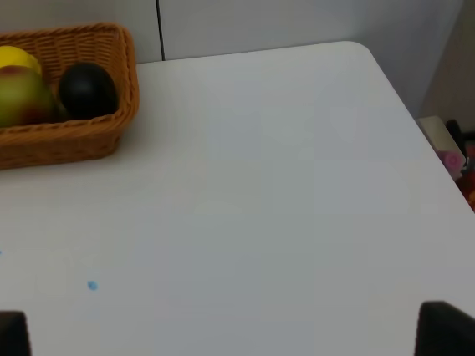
Q1. Exercise: find the lateral displacement from the fingertips to the basket at pixel (41, 142). Tell me briefly.
A1. Roughly 169 millimeters to the left for the basket at pixel (41, 142).

Q2. Along the approach vector, what's the offset from the TCP to the basket at pixel (41, 142)? Tell me briefly.
A2. Around 395 millimeters to go.

